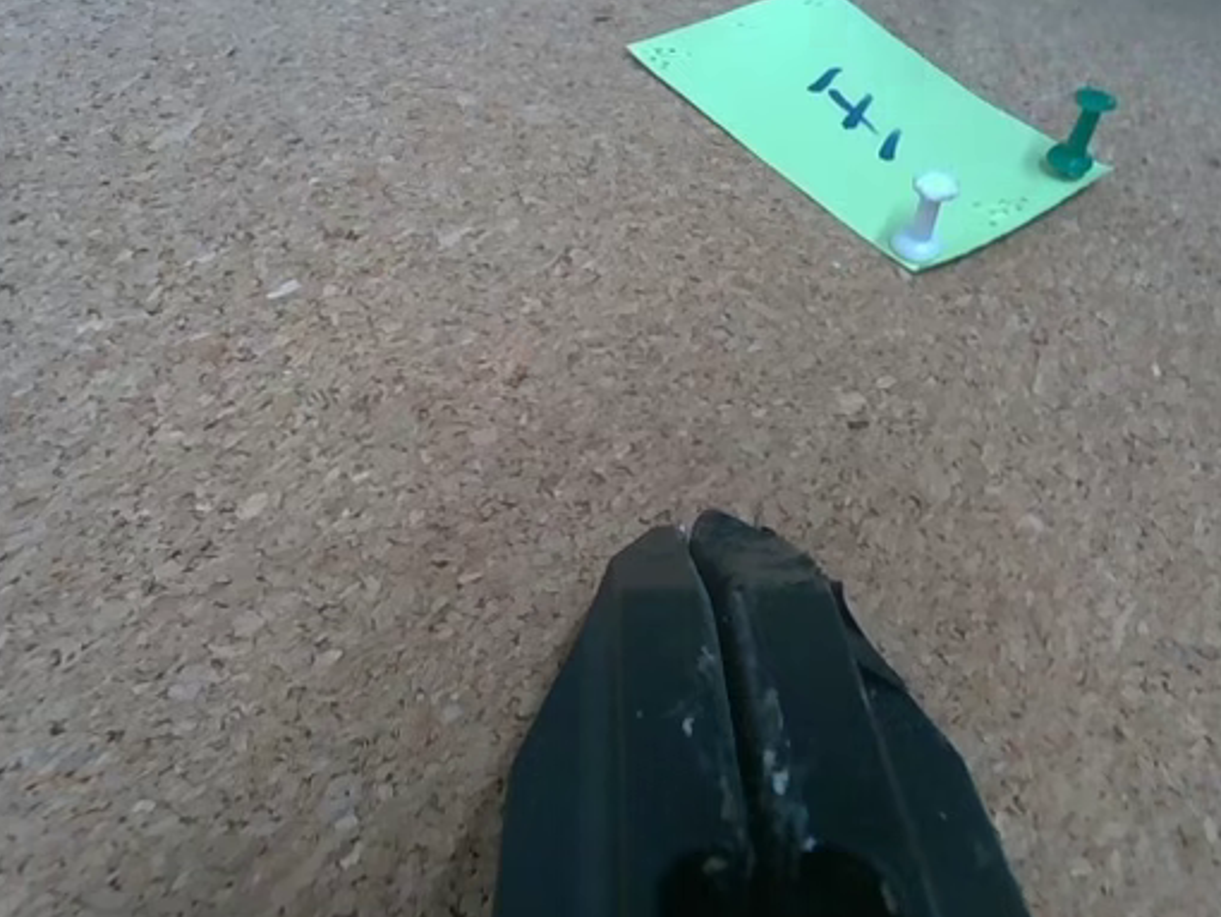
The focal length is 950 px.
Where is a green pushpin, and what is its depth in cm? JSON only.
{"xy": [1083, 137], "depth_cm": 15.3}
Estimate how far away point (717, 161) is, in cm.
15.5
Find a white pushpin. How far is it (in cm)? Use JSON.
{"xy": [925, 214], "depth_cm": 14.0}
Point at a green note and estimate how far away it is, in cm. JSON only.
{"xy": [867, 116], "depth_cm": 16.7}
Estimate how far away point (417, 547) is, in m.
0.103
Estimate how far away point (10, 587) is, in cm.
9.6
